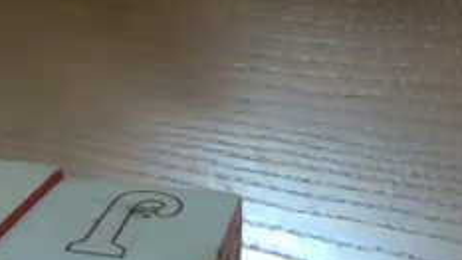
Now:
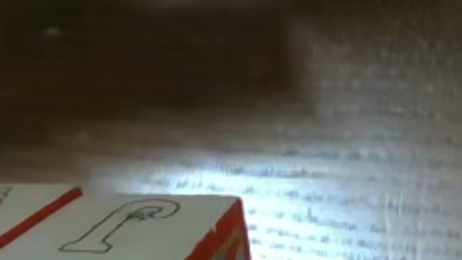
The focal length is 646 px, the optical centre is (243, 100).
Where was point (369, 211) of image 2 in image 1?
[406, 124]
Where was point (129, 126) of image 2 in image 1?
[230, 57]
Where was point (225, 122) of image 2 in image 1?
[301, 55]
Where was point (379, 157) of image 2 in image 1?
[415, 83]
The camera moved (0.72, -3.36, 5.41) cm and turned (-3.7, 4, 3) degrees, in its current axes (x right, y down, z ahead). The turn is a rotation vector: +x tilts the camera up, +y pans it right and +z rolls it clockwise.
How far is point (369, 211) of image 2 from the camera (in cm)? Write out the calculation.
In image 1: (406, 124)
Lens distortion: small
With the camera's turn undone = (406, 124) rotated by (3.7, -4, -3) degrees = (359, 75)
Disparity in y = 75 - 211 = -136 px
Pixels from centre = 75 - 100 = -25 px
Depth = (focal length * move down - pixels from centre * move ahead) / disparity = (646 * (-3.36) - (-25) * 5.41) / (-136) = (-2170.56 - (-135.25)) / (-136) = -2035.31 / (-136) = 15.0 cm
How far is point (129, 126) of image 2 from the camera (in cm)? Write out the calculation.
In image 1: (230, 57)
Lens distortion: small
With the camera's turn undone = (230, 57) rotated by (3.7, -4, -3) degrees = (181, 17)
Disparity in y = 17 - 126 = -109 px
Pixels from centre = 17 - 100 = -83 px
Depth = (focal length * move down - pixels from centre * move ahead) / disparity = (646 * (-3.36) - (-83) * 5.41) / (-109) = (-2170.56 - (-449.03)) / (-109) = -1721.53 / (-109) = 15.8 cm
